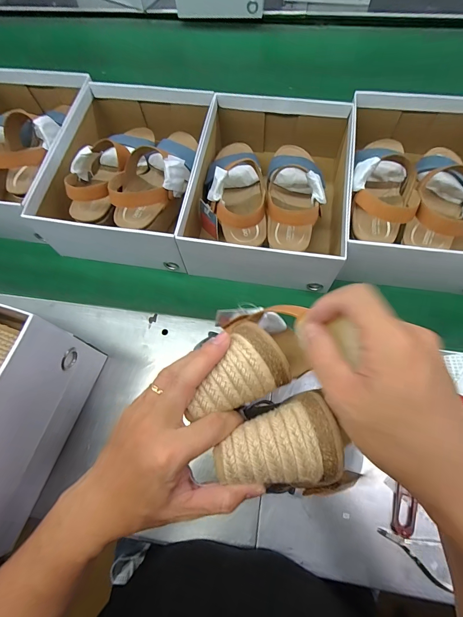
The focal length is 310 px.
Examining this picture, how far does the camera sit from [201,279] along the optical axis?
0.520 m

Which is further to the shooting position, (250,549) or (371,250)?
(371,250)

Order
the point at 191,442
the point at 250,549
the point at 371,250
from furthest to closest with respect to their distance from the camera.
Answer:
the point at 371,250, the point at 250,549, the point at 191,442

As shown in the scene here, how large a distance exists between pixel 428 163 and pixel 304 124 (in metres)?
0.220

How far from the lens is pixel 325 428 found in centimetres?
20.3

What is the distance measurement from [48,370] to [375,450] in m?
0.299

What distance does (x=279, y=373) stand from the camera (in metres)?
0.225

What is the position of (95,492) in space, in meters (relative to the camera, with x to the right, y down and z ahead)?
(-0.095, 0.128, 0.218)

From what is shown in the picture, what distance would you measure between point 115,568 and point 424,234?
624mm

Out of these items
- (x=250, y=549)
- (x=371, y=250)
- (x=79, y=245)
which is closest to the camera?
(x=250, y=549)

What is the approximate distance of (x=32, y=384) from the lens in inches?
11.68

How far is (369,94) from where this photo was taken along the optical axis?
52.1cm

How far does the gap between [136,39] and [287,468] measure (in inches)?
43.17

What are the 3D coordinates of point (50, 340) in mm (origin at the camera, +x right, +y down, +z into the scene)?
(-175, 31, 303)

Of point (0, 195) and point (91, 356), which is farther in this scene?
point (0, 195)

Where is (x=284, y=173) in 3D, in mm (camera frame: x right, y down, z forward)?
(87, -225, 520)

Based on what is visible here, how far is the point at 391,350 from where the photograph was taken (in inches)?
6.55

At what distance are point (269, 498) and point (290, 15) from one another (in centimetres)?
107.8

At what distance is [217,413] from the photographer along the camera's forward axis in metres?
0.223

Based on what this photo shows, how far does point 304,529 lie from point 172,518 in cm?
24.7

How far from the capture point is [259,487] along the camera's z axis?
0.222m

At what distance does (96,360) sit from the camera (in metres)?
0.427
